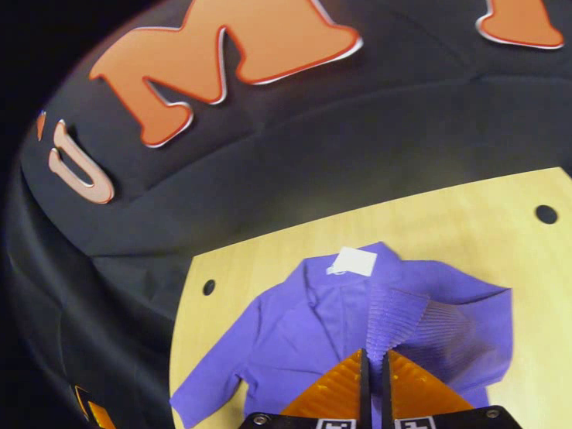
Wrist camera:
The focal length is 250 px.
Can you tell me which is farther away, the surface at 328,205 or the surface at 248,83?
The surface at 328,205
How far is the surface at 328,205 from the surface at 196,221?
31.9 cm
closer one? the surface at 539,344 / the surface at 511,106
The surface at 539,344
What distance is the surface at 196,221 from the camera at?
58.0 cm
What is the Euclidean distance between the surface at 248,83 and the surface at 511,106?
38.1 cm
